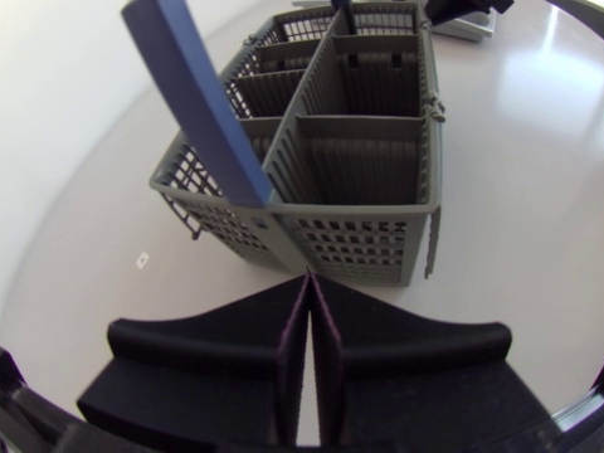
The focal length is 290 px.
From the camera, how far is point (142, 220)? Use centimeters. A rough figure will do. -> 31
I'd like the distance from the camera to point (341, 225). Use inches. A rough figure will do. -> 5
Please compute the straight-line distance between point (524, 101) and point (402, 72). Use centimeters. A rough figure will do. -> 19
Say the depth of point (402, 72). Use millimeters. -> 189
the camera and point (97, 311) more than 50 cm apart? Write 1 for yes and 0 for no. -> 0
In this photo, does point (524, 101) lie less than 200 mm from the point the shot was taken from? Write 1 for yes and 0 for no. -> 0
